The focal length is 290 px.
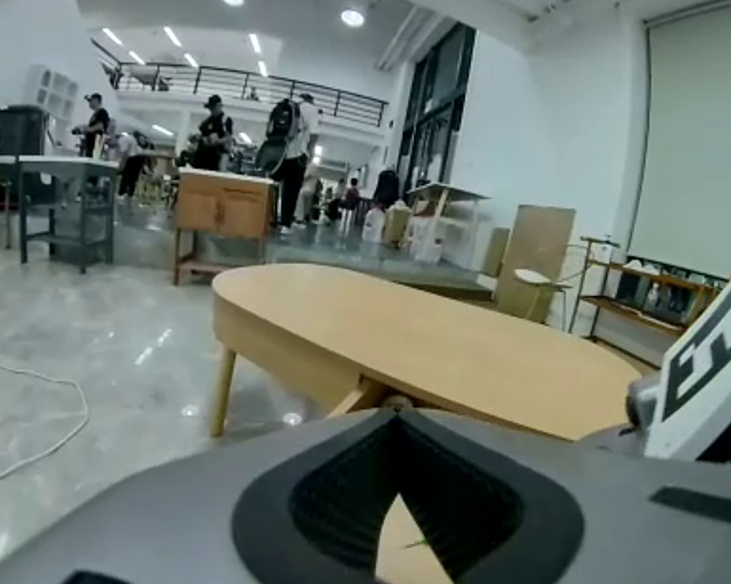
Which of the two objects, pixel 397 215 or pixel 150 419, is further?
pixel 397 215

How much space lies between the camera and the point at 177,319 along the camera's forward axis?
1.37 m

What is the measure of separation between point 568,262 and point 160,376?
2.44m

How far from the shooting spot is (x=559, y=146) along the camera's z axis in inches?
73.13

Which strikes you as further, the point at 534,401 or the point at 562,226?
the point at 562,226

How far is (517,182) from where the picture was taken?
7.736 ft

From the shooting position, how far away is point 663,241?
1.24m

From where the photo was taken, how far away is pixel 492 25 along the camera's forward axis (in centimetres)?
189.7

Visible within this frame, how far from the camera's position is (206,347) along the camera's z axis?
46.25 inches

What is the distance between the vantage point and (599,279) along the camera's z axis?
1.50m

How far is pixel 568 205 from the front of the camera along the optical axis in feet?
5.90

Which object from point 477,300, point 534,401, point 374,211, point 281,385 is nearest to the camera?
point 534,401

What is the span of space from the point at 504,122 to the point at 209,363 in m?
3.26

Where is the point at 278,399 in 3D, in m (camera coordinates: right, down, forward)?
(-0.299, 0.366, 0.950)

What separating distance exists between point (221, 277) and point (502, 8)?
131.36 inches

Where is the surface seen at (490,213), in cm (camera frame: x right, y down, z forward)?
(130.1, -81.7, 274.8)

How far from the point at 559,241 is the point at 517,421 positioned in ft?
6.89

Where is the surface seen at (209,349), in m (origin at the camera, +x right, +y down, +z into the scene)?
(-0.668, 0.254, 1.172)

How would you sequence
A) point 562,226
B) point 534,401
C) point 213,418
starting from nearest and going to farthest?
point 534,401 → point 213,418 → point 562,226

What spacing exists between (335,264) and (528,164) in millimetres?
1964

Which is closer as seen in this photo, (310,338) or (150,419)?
(310,338)

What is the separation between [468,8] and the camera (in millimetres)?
1814

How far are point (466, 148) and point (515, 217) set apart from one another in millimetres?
1432
